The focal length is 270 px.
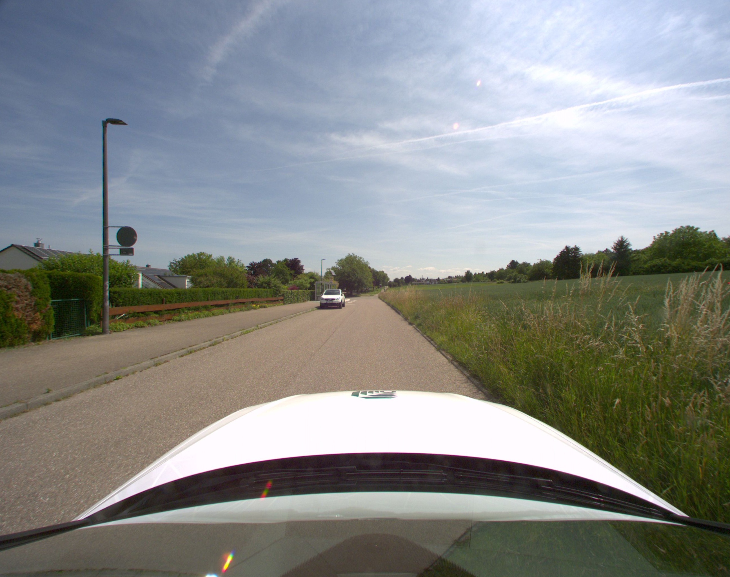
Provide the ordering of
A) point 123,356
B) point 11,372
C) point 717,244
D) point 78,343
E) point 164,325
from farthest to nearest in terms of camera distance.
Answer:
1. point 717,244
2. point 164,325
3. point 78,343
4. point 123,356
5. point 11,372

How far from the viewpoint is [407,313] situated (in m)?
13.2

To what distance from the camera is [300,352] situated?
6618mm

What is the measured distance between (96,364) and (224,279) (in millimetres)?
13091

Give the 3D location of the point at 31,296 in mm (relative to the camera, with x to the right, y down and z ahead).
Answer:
(-8024, 228, 6467)

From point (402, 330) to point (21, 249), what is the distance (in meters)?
34.4

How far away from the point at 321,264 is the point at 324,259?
0.80 meters

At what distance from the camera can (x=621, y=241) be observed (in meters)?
74.0

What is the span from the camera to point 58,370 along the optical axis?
15.4 ft

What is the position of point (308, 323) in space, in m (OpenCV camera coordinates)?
(-2.74, 1.63, 12.16)

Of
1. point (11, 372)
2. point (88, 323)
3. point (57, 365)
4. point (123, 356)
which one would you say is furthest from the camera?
point (88, 323)

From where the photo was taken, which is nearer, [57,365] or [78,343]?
[57,365]

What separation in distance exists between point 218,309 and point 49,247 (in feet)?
90.7

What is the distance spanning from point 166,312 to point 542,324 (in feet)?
41.2

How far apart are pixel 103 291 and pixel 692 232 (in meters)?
109

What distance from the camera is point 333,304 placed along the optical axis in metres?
22.0

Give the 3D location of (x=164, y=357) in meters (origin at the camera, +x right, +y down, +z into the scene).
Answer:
(-4.38, 1.48, 5.83)

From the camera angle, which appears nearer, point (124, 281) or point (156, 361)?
point (156, 361)

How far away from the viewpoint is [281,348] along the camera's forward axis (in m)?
7.04

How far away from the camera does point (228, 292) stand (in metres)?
15.5

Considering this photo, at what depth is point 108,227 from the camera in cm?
800

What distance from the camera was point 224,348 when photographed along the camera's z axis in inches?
279

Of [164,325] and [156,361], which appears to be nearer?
[156,361]
